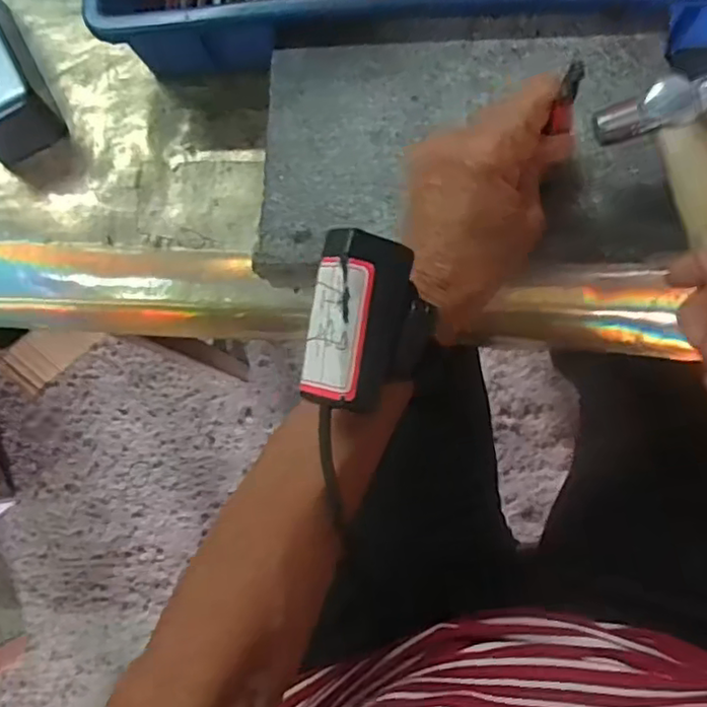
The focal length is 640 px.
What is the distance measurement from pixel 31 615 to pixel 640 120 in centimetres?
96.8

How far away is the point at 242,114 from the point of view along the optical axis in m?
0.43

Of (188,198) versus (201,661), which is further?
(188,198)

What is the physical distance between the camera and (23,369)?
2.746ft

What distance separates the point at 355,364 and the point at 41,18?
397 mm

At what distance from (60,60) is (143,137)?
9.2cm

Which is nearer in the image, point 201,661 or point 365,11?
point 201,661

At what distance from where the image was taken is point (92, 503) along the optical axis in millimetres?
932

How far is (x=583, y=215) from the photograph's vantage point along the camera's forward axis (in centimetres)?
35.4

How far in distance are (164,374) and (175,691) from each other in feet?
2.46

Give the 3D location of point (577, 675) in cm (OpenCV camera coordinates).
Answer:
(10.1, 14.5, 29.3)

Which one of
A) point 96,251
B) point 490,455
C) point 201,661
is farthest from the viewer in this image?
point 490,455

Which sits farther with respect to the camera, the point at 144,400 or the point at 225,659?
the point at 144,400

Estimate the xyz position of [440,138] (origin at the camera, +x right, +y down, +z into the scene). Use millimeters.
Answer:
(38, -94, 281)

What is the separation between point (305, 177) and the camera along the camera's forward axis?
1.205 feet

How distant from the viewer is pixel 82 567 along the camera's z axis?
942mm

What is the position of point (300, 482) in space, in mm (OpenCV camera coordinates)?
(-23, 55, 274)

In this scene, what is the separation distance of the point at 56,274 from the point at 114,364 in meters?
0.57

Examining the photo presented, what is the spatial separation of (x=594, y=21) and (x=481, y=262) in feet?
0.61

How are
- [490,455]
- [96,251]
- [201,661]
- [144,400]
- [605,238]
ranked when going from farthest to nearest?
[144,400] → [490,455] → [96,251] → [605,238] → [201,661]

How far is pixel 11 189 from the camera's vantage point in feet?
1.44

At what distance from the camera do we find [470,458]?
0.46 meters

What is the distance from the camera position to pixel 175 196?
427 mm
